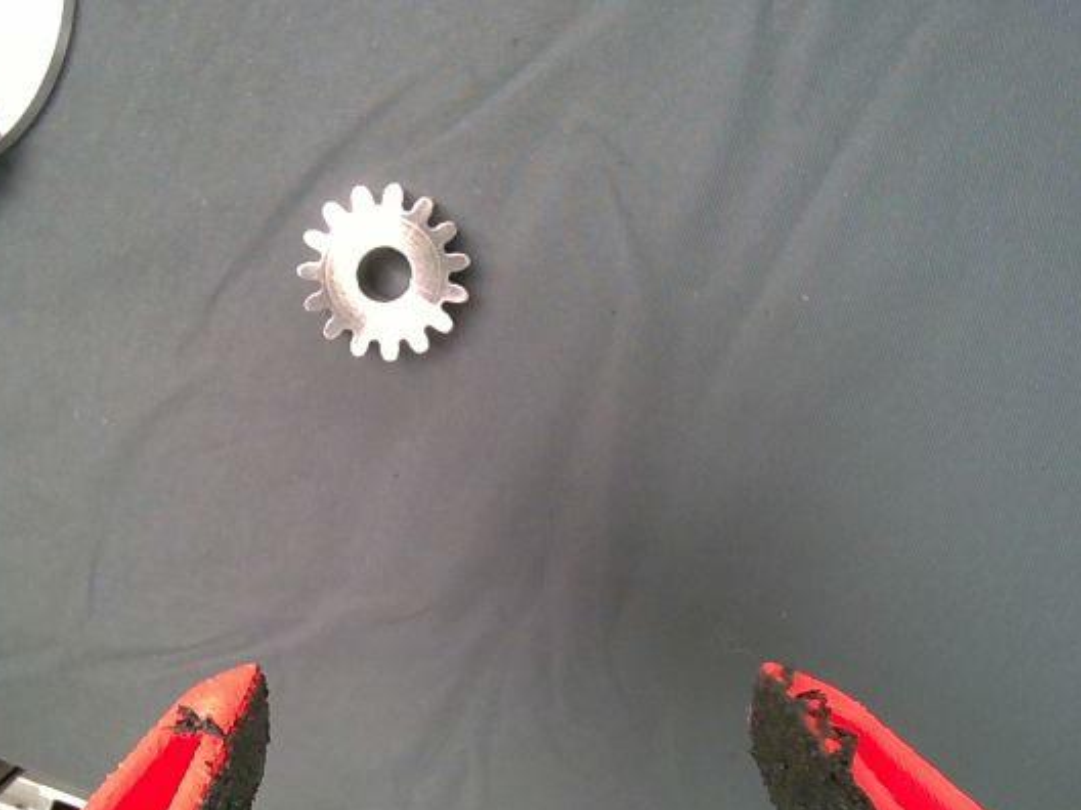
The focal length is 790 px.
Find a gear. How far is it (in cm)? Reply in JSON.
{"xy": [375, 226], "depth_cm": 23.7}
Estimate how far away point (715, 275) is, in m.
0.249
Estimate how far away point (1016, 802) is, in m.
0.302
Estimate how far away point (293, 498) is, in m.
0.278
